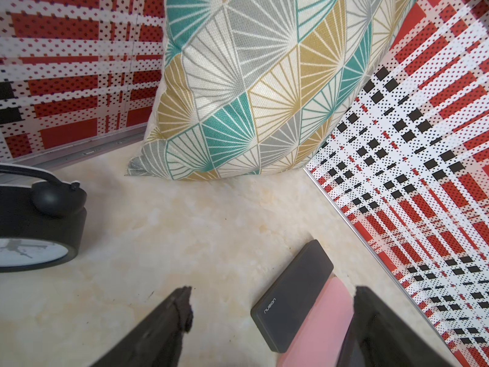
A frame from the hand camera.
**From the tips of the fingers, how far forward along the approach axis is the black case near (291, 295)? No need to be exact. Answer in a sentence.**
Ignoring sideways offset, the black case near (291, 295) is ahead of the fingertips along the gripper's axis by 16 cm.

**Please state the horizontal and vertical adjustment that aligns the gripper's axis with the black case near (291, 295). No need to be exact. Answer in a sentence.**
To line the gripper up with the black case near (291, 295) in its own frame, it should move 3 cm to the right and 22 cm down.

